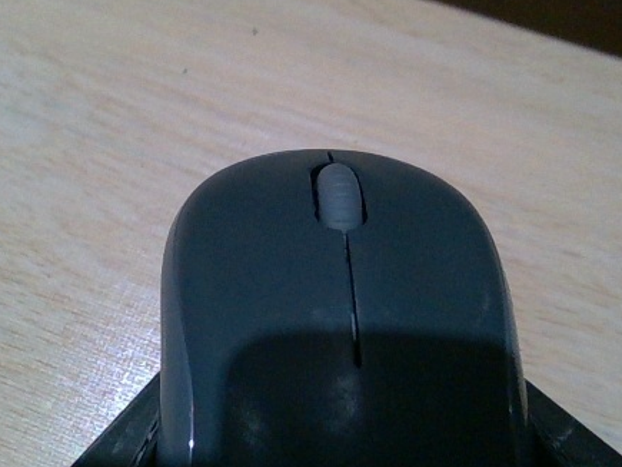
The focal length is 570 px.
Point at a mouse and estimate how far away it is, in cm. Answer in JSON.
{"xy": [342, 447], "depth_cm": 7.2}
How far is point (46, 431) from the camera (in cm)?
10.4
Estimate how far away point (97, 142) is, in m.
0.13
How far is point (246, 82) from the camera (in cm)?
13.9
